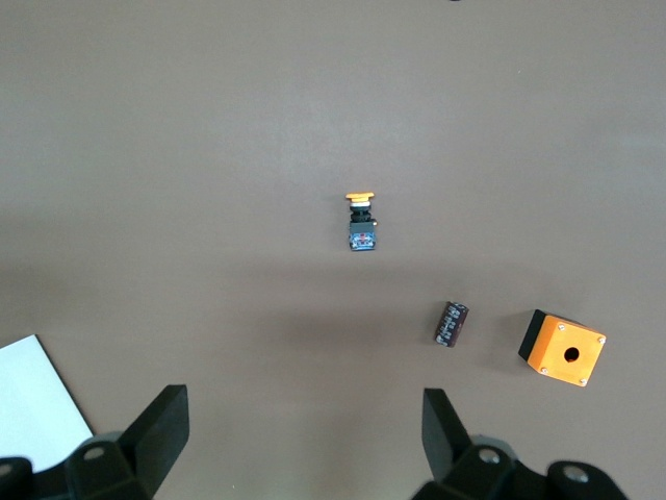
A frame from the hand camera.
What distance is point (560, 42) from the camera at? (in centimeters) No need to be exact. roughly 55 centimeters
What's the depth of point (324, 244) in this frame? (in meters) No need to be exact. roughly 0.59 meters
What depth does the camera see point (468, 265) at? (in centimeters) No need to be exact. roughly 59 centimeters
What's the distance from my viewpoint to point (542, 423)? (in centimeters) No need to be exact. roughly 63 centimeters
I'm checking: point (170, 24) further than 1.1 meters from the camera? no
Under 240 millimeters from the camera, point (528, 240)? no
